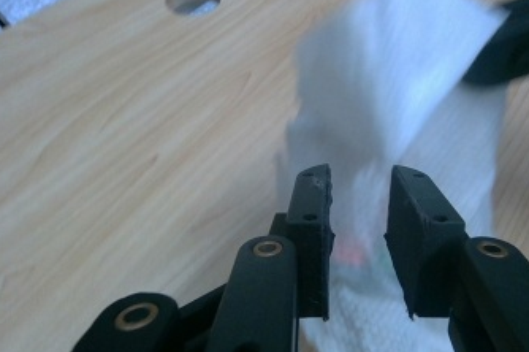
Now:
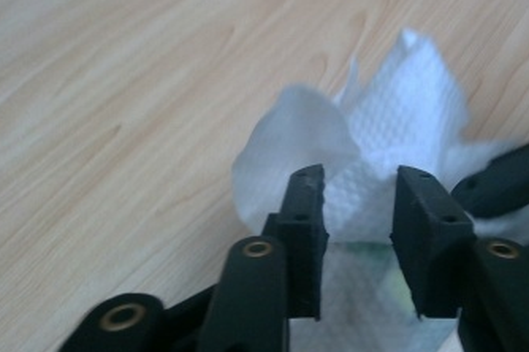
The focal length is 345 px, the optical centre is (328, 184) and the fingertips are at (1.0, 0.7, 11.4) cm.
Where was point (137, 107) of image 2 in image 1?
[171, 139]
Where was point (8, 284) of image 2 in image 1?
[67, 290]
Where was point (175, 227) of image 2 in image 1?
[208, 240]
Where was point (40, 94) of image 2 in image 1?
[87, 129]
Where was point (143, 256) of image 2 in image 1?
[181, 265]
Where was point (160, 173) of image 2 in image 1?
[194, 195]
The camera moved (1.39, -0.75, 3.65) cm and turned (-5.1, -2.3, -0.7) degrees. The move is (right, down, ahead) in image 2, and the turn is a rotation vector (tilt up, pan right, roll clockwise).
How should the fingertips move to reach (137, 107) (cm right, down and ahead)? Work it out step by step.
Match in image 1: (171, 139)
Lens distortion: small
With the camera's turn undone = (171, 139) rotated by (5.1, 2.3, 0.7) degrees = (186, 107)
Shift in x = 186 − 137 = 49 px
Pixels from centre = 186 − 328 = -142 px
Depth = (focal length × move right − pixels from centre × move ahead) / shift = (345 × 1.39 − (-142) × 3.65) / 49 = (479.55 − (-518.3)) / 49 = 997.85 / 49 = 20.4 cm
Right of the camera = (x − centre x) × depth / focal length = (137 − 328) × 20.4 / 345 = -11.3 cm
Down from the camera = (y − centre y) × depth / focal length = (107 − 184) × 20.4 / 345 = -4.6 cm
Offset = (right, down, depth) − fingertips = (-11.3, -4.6, 20.4) − (1.0, 0.7, 11.4) = (-12.3, -5.3, 9.0) cm
Would the fingertips close on that exact spot? no
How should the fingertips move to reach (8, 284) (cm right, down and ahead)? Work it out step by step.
Match in image 1: (67, 290)
Lens distortion: small
With the camera's turn undone = (67, 290) rotated by (5.1, 2.3, 0.7) degrees = (93, 252)
Shift in x = 93 − 8 = 85 px
Pixels from centre = 93 − 328 = -235 px
Depth = (focal length × move right − pixels from centre × move ahead) / shift = (345 × 1.39 − (-235) × 3.65) / 85 = (479.55 − (-857.75)) / 85 = 1337.3 / 85 = 15.7 cm
Right of the camera = (x − centre x) × depth / focal length = (8 − 328) × 15.7 / 345 = -14.6 cm
Down from the camera = (y − centre y) × depth / focal length = (284 − 184) × 15.7 / 345 = 4.6 cm
Offset = (right, down, depth) − fingertips = (-14.6, 4.6, 15.7) − (1.0, 0.7, 11.4) = (-15.6, 3.9, 4.3) cm
Would the fingertips close on that exact spot? no
